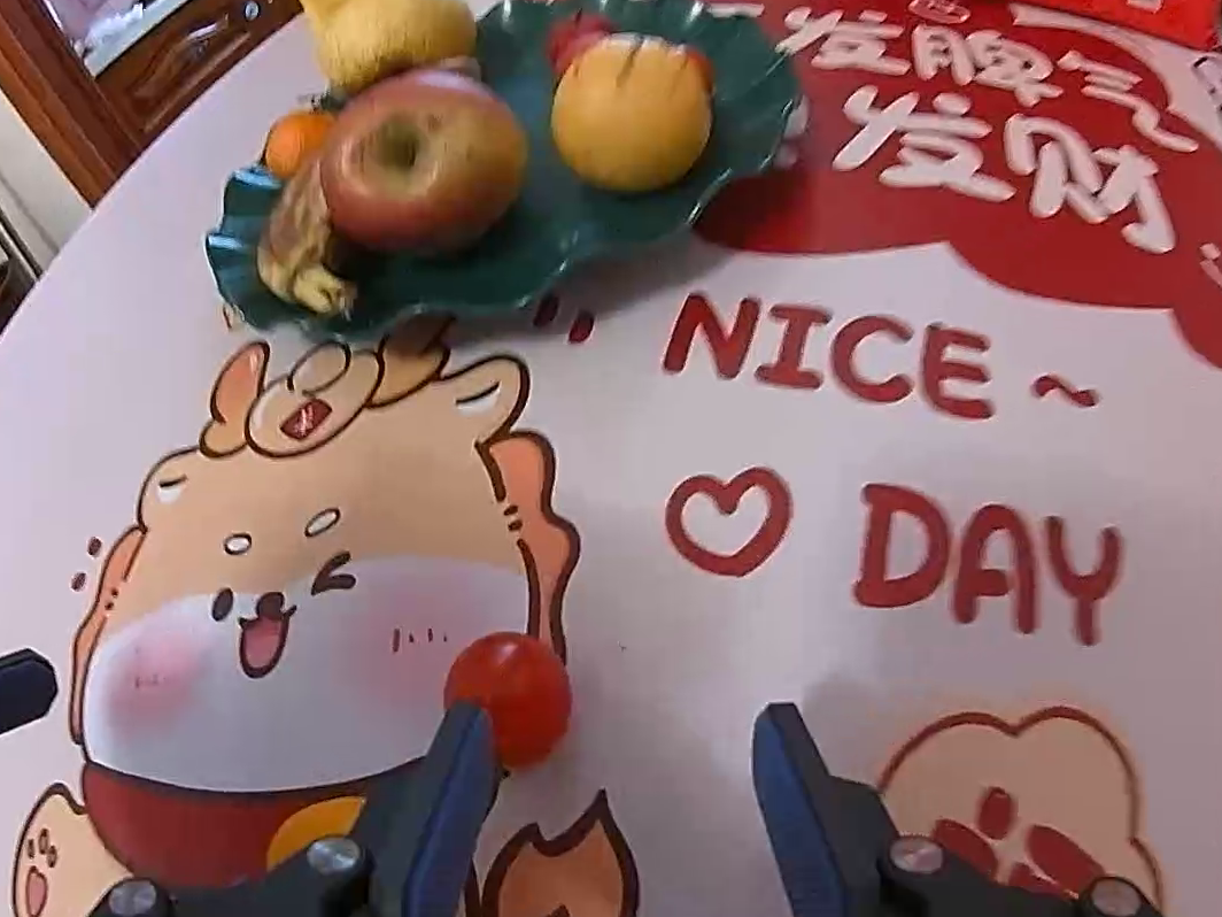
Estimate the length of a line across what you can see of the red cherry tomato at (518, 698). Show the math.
Real span ≈ 2.8 cm
Edges: (468, 645), (559, 742)
Span in pixels = √((559 - 468)² + (742 - 645)²) = 133 px
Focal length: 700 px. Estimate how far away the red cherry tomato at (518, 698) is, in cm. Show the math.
Distance = focal length · real span / span in pixels = 700 · 2.8 / 133 = 14.7 cm
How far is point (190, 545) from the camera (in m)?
0.198
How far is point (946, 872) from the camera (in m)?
0.073
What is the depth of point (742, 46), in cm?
23.4
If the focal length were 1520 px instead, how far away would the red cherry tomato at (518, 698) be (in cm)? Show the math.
Distance = focal length · real span / span in pixels = 1520 · 2.8 / 133 = 32.0 cm
